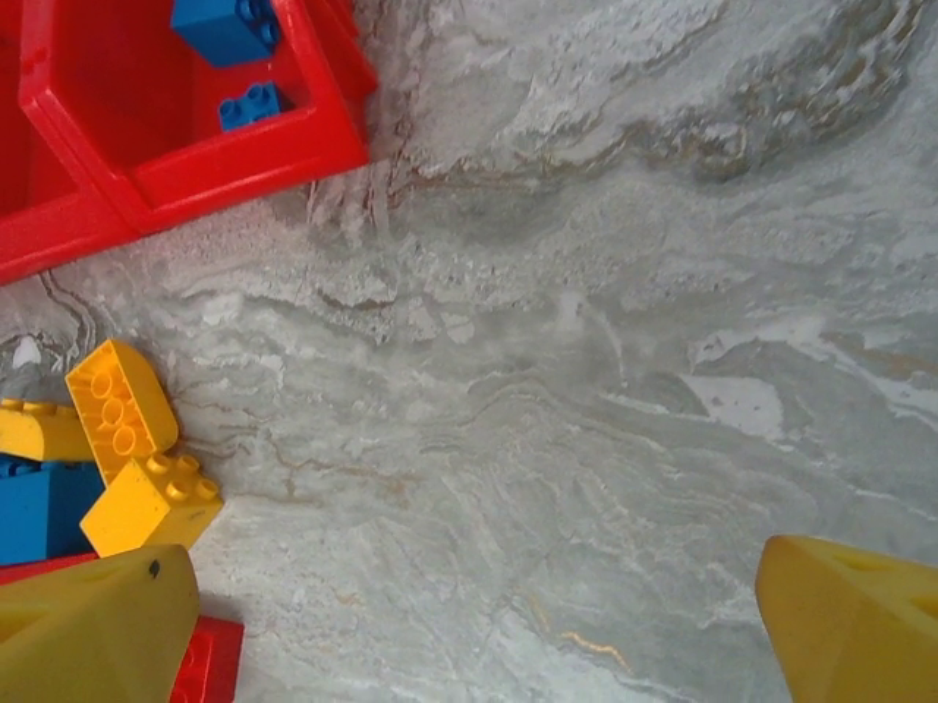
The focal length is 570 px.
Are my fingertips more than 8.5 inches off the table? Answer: no
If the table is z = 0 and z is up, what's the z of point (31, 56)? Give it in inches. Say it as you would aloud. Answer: three inches
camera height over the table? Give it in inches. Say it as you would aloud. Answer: nine inches
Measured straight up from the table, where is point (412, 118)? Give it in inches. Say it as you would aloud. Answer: zero inches
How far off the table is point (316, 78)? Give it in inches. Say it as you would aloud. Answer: two inches
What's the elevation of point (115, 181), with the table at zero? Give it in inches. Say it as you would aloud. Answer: two inches
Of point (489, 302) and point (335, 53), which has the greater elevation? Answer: point (335, 53)
